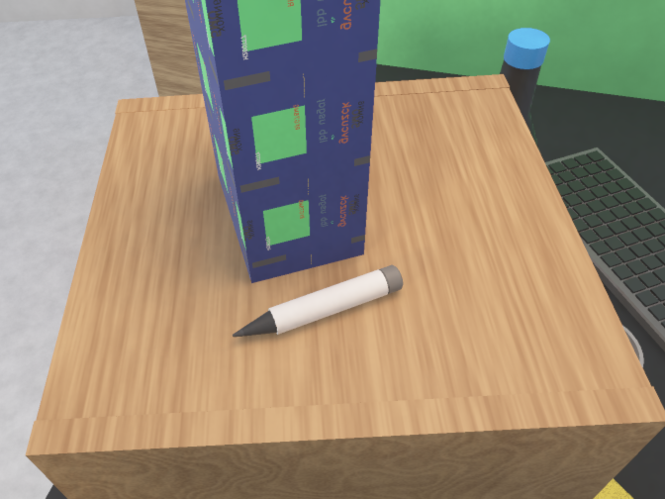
[request] Give the depth of the marker at column 325, row 302 relative to the camera. A rough figure will do. Tell me briefly.
[reply] Approximately 0.30 meters.
[request] distance from camera to point column 564, row 261? A rough figure will do. Tell me briefly.
[reply] Roughly 0.33 meters.
[request] Estimate the distance from the camera to point column 374, row 390. A rough figure will do. Tell me briefly.
[reply] Close to 0.28 meters.
[request] Which would the camera see as farther away: point column 58, row 458 or point column 540, row 273? Tell me briefly.
[reply] Probably point column 540, row 273.
[request] What distance separates point column 500, row 159 from the camera? A rough figure will do. Answer in a sentence.
[reply] The depth is 0.38 meters.
[request] How far is point column 131, row 92 from me, looking through this camera? A rough figure will do. Tell me briefly.
[reply] Roughly 2.47 meters from the viewpoint.
